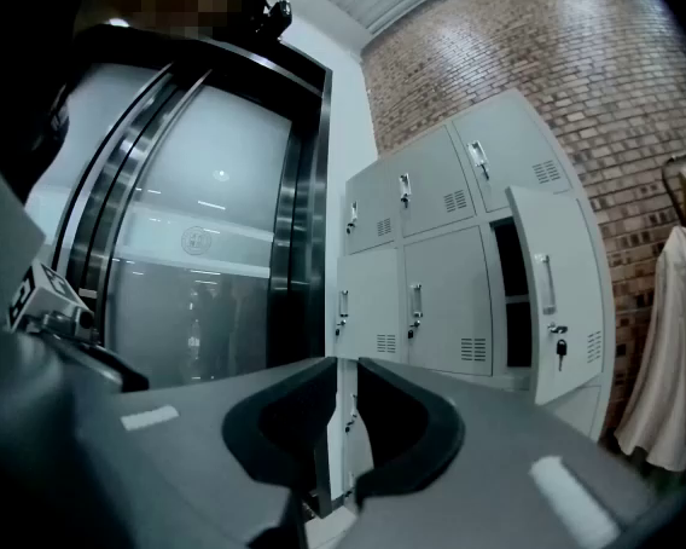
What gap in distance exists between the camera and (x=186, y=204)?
0.662m

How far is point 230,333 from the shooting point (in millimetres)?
723

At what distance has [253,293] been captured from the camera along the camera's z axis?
0.816 m

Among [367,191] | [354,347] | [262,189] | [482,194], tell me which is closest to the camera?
[482,194]

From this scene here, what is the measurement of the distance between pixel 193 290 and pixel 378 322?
76.8cm

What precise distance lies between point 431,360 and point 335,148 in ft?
4.113

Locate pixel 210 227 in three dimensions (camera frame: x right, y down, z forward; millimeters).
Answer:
(-616, -209, 727)

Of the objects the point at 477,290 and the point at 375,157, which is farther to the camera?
the point at 375,157

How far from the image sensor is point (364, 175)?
0.863 meters

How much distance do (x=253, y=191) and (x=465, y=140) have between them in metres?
1.017

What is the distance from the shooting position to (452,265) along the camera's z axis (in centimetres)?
50.8

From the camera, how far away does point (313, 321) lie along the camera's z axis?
29.20 inches

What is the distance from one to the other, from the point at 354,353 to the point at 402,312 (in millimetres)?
247

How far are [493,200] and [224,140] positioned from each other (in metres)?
1.317

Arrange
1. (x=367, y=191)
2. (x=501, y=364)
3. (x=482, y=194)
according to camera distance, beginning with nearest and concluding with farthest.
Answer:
(x=501, y=364) < (x=482, y=194) < (x=367, y=191)

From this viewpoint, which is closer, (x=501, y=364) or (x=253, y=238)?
(x=501, y=364)

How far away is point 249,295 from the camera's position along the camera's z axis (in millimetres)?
804

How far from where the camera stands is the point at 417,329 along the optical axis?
56.8cm

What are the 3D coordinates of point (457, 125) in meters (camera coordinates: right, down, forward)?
(0.439, -0.568, 0.501)

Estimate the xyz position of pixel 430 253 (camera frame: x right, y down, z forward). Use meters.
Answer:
(0.291, -0.068, 0.567)

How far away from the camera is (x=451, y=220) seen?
20.52 inches

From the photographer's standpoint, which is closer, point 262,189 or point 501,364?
point 501,364

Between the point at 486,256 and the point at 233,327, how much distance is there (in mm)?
981
